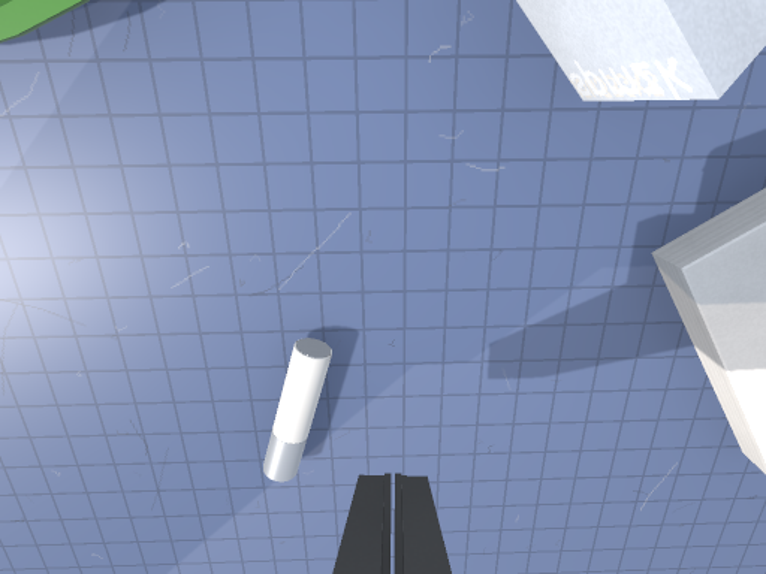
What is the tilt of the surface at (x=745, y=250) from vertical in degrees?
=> 90 deg
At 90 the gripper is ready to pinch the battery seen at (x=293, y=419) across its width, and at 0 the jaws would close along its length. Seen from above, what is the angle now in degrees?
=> 73 deg
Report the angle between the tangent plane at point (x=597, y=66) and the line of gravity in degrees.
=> 0 deg
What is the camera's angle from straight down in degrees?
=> 22 deg
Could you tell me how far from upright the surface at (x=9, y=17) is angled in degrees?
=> 90 deg
